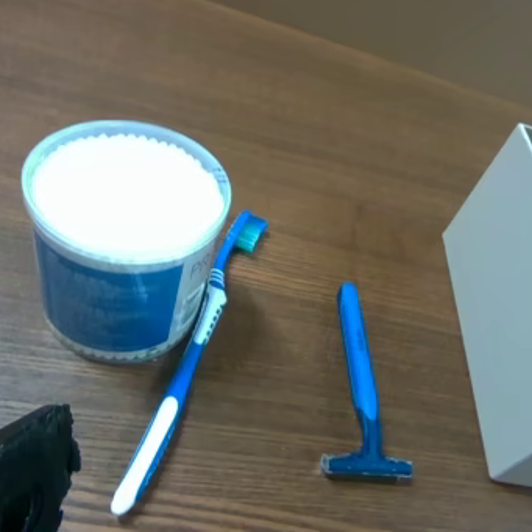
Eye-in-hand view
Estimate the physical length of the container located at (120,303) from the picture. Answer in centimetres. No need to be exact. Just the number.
11
